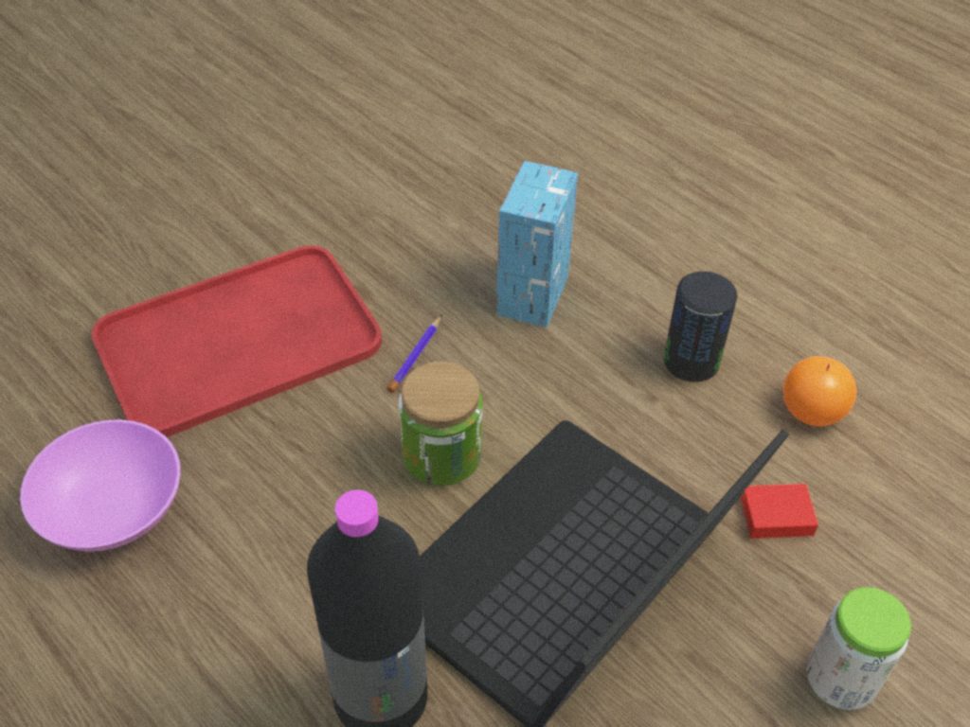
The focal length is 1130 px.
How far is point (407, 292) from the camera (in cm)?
140.0
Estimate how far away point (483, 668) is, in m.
1.059
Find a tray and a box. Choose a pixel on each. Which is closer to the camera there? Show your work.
Tray: pixel (234, 339), depth ≈ 134.0 cm
Box: pixel (779, 511), depth ≈ 116.7 cm
Compare the depths: 116.7 < 134.0
Answer: box
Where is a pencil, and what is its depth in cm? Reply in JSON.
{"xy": [413, 356], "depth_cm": 131.8}
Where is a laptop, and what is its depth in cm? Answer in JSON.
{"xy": [558, 568], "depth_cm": 113.0}
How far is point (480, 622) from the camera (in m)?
1.089
